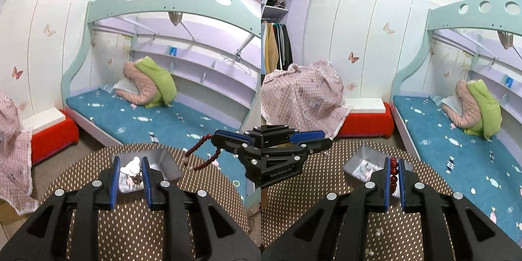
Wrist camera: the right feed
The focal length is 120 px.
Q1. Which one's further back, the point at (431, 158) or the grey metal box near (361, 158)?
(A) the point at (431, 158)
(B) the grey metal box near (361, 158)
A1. A

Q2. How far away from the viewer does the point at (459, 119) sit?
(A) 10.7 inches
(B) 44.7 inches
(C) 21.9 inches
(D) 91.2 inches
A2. B

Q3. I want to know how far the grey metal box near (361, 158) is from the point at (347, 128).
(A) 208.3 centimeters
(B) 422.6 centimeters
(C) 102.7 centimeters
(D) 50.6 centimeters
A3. C

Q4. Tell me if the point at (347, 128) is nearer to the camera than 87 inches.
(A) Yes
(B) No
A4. A

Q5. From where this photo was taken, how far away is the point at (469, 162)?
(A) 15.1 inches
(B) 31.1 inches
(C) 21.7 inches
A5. B

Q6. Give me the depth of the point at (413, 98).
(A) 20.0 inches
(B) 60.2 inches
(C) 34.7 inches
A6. B

